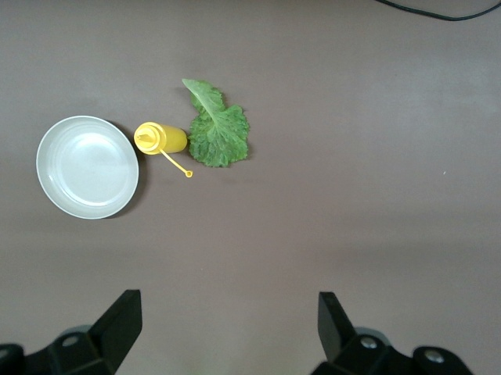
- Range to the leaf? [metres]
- Its depth is about 0.56 meters.
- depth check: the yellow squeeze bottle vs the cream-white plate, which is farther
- The cream-white plate.
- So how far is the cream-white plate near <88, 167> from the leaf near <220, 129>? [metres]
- ~0.28 meters
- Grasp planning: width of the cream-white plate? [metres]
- Somewhere near 0.20 meters.
